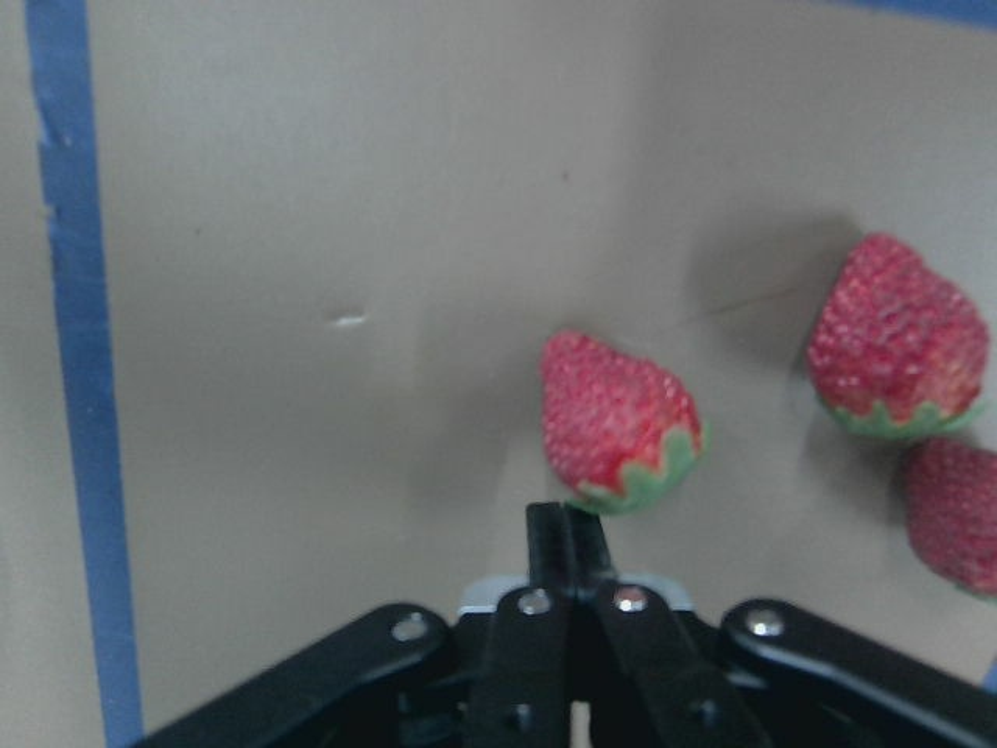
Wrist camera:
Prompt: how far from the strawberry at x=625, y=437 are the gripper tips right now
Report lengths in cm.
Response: Estimated at 4.0 cm.

